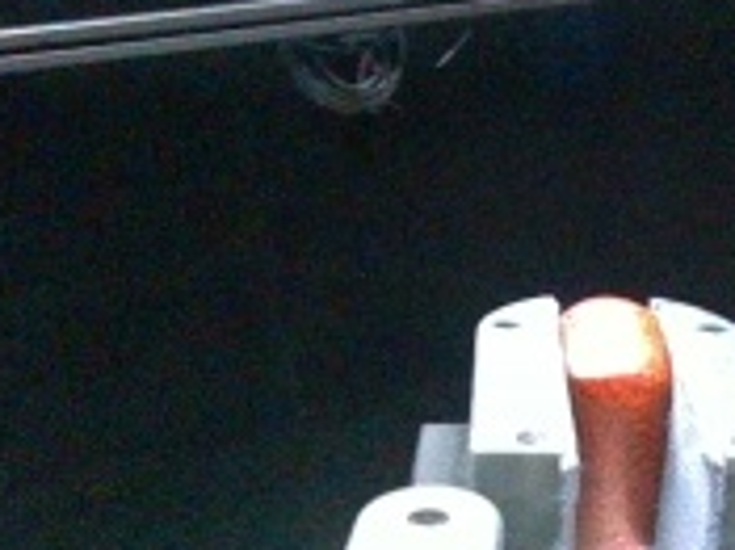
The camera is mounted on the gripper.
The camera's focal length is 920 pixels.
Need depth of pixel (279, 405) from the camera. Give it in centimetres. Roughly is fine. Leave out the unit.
113
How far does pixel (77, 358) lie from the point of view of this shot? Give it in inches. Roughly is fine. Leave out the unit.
42
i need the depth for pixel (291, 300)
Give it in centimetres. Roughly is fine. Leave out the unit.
110
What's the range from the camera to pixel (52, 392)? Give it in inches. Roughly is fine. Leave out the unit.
42
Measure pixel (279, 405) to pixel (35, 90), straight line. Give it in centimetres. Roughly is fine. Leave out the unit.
44
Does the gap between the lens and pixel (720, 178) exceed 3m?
No
